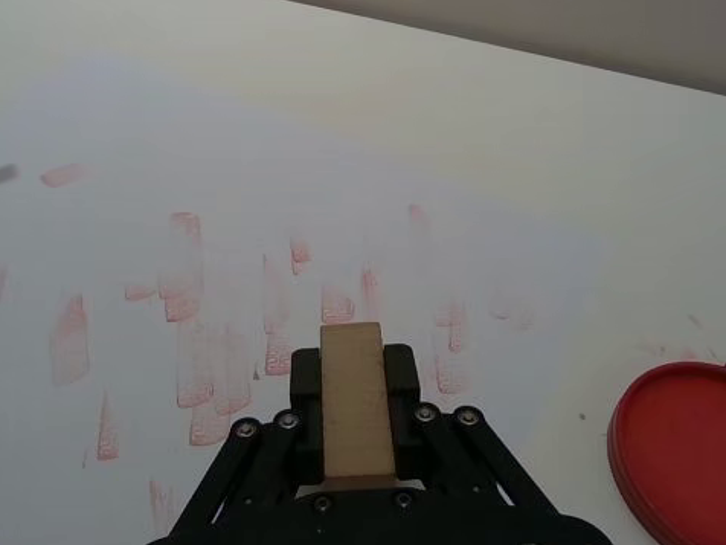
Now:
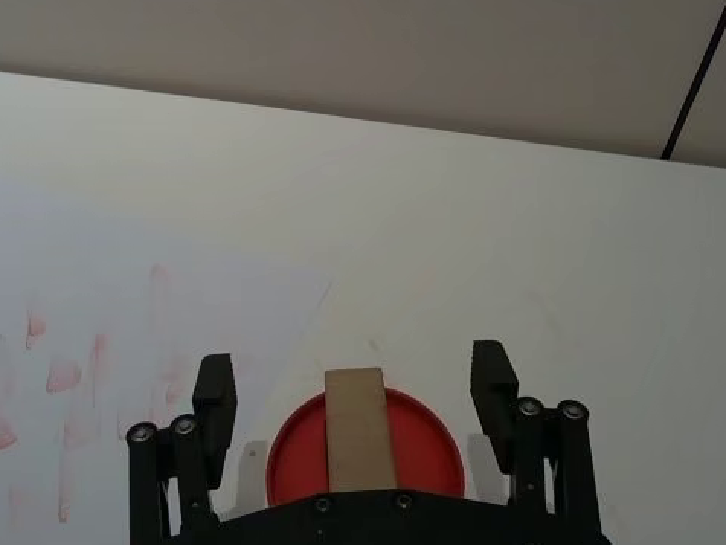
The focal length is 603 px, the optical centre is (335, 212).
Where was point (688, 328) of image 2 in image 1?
out of view
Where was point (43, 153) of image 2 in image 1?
[278, 75]
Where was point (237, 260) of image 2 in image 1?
[502, 208]
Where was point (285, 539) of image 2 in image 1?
on the gripper
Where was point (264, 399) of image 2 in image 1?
[555, 361]
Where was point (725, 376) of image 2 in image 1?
out of view
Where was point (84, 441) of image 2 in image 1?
hidden
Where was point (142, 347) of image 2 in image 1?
[414, 288]
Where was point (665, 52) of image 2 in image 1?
out of view
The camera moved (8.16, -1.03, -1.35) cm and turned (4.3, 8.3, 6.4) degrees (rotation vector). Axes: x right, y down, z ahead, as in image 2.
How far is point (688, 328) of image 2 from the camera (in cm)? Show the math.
Match in image 1: out of view, so can't triangulate
Depth by eye ~ 25.8 cm
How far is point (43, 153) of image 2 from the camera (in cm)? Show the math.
Match in image 1: (278, 75)
Lens distortion: small
Without the rotation = (278, 75) rotated by (-4.3, -8.3, -6.4) degrees = (177, 131)
Shift in x = 177 - 43 = 134 px
Pixels from centre = 177 - 335 = -158 px
Depth = (focal length * move right - pixels from centre * move ahead) / shift = (603 * 8.16 - (-158) * (-1.35)) / 134 = (4920.48 - 213.3) / 134 = 4707.18 / 134 = 35.1 cm
